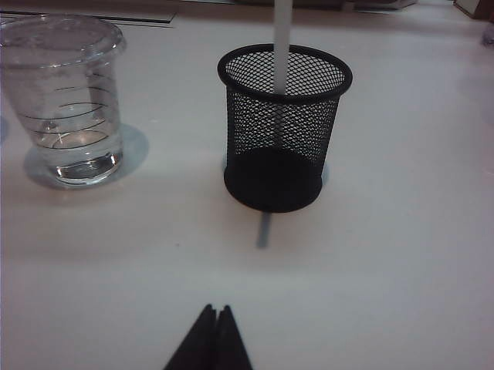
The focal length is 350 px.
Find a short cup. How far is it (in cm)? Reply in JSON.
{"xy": [69, 100], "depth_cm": 23.0}
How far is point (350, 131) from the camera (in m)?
0.362
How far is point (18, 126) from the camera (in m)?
0.337
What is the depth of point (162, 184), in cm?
28.7
